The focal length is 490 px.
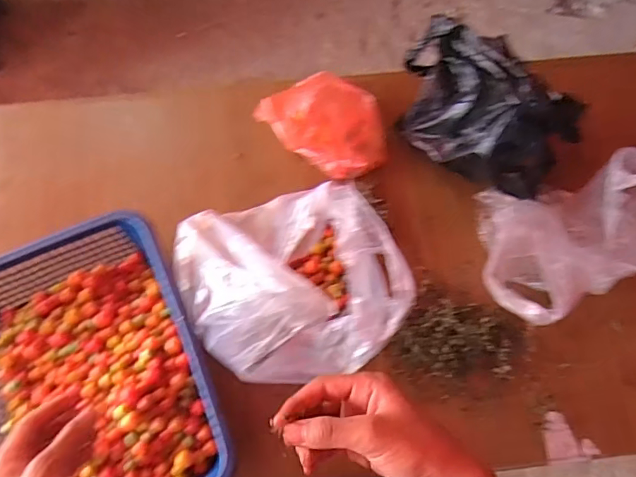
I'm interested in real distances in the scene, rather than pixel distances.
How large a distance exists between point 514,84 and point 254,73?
1.460m

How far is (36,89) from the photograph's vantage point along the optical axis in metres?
1.663

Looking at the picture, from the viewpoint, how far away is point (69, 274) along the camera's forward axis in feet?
2.139

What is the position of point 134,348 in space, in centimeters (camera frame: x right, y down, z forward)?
(-22.3, 13.4, 59.5)

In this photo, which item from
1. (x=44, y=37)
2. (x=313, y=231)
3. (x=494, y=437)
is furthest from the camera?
(x=44, y=37)

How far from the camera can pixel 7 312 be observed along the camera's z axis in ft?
2.107

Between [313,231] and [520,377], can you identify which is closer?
[313,231]

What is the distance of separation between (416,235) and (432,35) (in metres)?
0.270

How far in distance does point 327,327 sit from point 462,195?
0.986 feet

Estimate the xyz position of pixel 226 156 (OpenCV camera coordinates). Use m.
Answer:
(-0.140, -0.125, 0.747)

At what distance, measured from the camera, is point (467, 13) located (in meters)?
1.804

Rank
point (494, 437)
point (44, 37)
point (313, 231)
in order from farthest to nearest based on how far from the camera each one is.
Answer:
point (44, 37) → point (494, 437) → point (313, 231)

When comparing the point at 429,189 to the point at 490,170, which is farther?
the point at 429,189

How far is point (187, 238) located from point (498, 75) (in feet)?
1.426

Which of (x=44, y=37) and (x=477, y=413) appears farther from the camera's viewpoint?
(x=44, y=37)

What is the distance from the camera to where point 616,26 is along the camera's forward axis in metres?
1.966

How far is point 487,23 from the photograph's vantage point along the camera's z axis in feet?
6.054

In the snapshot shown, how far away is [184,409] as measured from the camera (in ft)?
1.895

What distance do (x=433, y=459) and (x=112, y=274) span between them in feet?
1.653

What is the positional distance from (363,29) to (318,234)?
1573 millimetres

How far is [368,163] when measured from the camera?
72.3cm

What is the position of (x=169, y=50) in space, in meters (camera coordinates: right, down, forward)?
(-0.542, -0.687, 1.794)

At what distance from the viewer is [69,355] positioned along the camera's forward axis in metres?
0.611
